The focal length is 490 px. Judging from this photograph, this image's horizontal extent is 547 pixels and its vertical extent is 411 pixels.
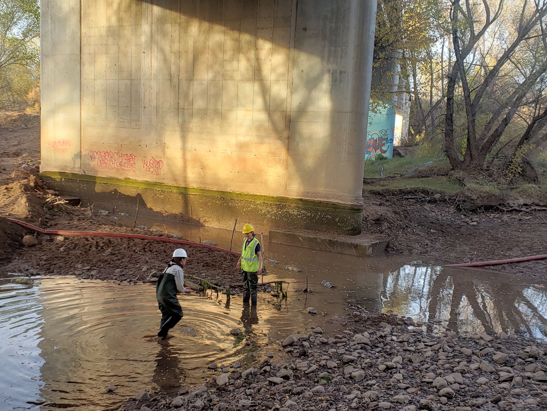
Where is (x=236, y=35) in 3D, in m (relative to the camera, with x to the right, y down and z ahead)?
(-1.06, -4.86, 14.12)

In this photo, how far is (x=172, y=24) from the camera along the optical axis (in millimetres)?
14978

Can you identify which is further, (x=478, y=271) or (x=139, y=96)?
(x=139, y=96)

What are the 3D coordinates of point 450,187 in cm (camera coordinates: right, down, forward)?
(676, -69, 1902)

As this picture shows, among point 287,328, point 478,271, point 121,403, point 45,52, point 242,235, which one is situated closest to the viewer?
point 121,403

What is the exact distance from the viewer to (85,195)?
1698 centimetres

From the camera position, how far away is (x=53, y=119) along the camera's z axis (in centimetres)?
1723

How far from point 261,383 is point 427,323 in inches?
150

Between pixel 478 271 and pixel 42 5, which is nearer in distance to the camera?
pixel 478 271

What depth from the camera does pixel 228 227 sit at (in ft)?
49.1

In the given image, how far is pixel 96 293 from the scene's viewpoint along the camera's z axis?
345 inches

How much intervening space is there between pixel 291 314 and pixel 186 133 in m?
8.55

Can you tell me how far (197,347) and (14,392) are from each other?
7.48 ft

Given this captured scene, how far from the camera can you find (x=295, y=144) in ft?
45.1

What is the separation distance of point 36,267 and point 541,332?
31.1 ft

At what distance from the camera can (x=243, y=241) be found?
9.51m

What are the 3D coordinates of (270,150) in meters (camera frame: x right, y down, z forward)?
(-0.10, -1.57, 14.09)

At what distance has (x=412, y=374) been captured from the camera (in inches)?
228

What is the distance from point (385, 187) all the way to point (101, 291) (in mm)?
13455

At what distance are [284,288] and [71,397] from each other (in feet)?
16.8

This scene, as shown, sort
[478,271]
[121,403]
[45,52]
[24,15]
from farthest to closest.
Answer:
[24,15] → [45,52] → [478,271] → [121,403]

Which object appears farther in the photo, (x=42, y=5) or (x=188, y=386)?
(x=42, y=5)

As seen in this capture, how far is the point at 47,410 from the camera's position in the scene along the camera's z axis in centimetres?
505
